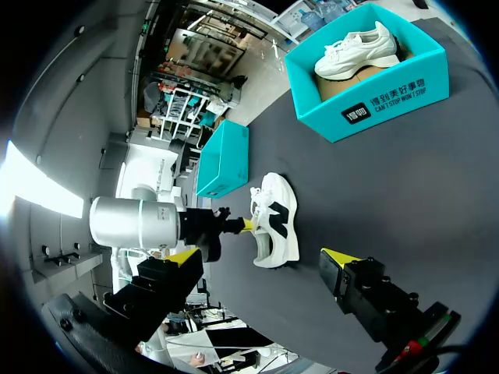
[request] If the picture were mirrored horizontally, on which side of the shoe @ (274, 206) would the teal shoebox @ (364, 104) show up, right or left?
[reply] Left
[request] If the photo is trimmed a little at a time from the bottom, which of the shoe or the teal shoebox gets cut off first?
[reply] The shoe
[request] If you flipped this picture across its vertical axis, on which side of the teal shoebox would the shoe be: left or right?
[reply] Right
